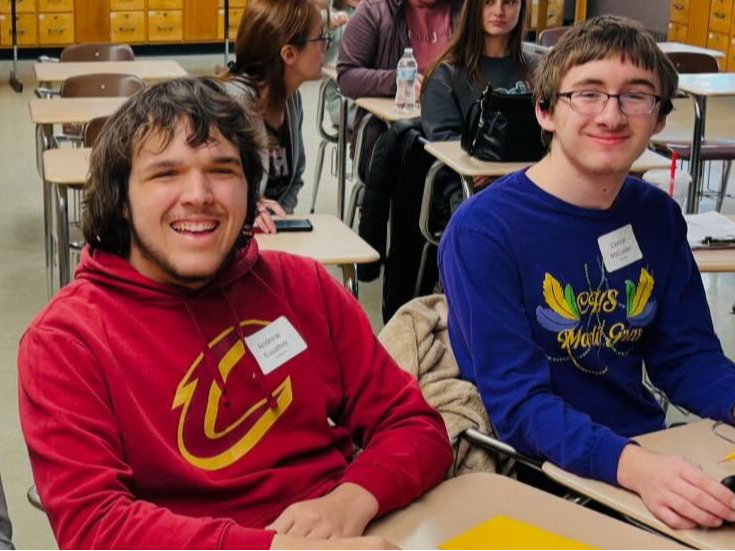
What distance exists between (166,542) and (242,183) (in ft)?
1.68

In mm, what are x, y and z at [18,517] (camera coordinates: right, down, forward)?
(-841, 584, 3172)

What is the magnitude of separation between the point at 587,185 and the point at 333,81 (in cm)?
428

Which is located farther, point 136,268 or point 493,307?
point 493,307

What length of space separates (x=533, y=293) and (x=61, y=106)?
3.51 metres

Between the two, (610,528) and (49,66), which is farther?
(49,66)

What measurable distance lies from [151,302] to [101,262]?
0.30ft

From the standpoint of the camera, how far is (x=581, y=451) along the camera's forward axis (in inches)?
78.3

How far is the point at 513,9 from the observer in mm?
4482

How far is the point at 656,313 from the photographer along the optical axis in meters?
2.32

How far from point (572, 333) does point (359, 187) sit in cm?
299

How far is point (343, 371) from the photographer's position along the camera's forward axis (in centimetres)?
195

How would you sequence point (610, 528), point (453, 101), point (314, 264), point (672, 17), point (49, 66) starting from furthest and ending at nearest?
point (672, 17)
point (49, 66)
point (453, 101)
point (314, 264)
point (610, 528)

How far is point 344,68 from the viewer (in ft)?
18.4

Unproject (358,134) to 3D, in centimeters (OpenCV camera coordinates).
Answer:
(-4, -59, 556)

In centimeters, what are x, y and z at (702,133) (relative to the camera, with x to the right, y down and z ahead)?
(137, -58, 553)

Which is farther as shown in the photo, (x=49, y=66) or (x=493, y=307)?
(x=49, y=66)

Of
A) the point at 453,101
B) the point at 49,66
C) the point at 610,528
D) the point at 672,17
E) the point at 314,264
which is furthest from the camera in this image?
the point at 672,17

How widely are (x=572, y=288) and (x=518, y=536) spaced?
82 centimetres

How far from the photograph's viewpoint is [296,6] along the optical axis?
3.86 m

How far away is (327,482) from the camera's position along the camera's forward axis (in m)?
1.87

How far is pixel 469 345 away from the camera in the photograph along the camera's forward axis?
2190 millimetres

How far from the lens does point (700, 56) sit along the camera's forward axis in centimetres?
642
